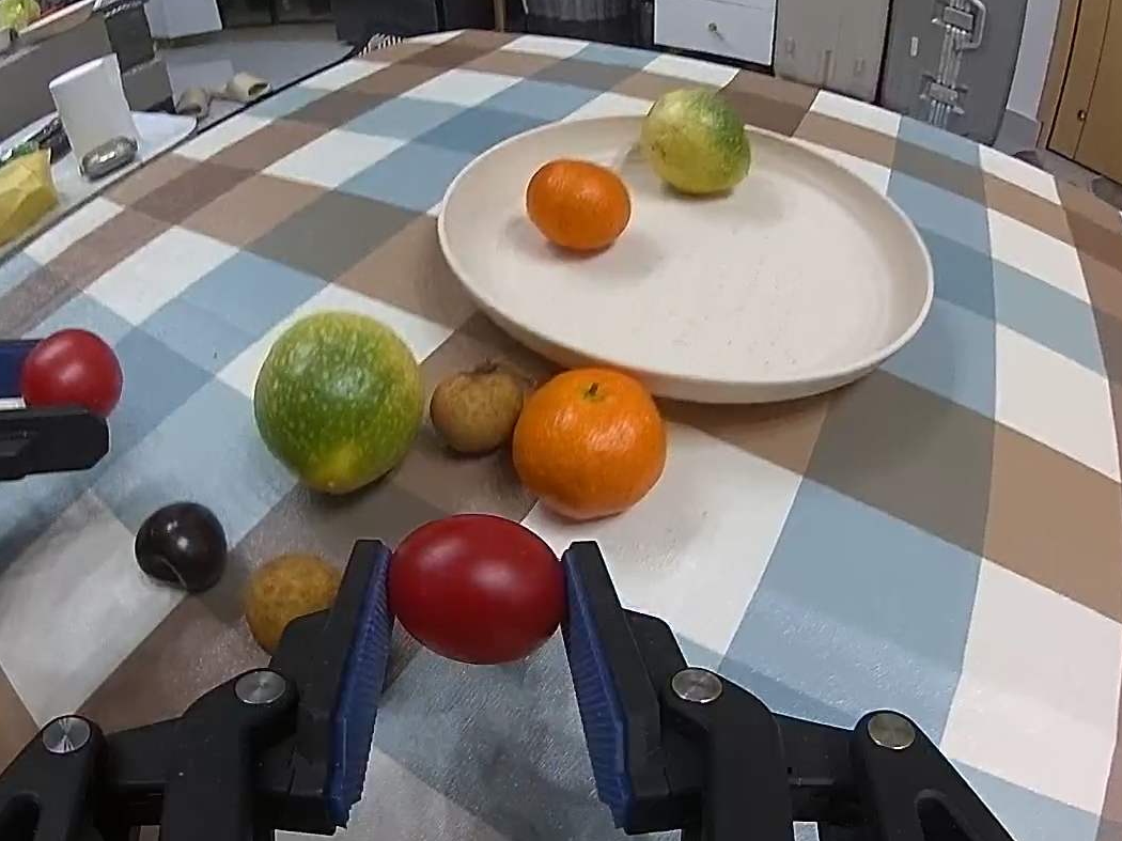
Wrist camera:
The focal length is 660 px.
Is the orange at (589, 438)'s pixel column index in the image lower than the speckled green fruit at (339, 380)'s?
no
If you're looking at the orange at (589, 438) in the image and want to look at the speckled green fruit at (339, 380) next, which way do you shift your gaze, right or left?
left
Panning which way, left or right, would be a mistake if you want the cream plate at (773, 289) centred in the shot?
left
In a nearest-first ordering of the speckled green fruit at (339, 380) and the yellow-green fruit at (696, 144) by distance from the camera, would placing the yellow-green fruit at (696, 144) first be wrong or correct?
wrong
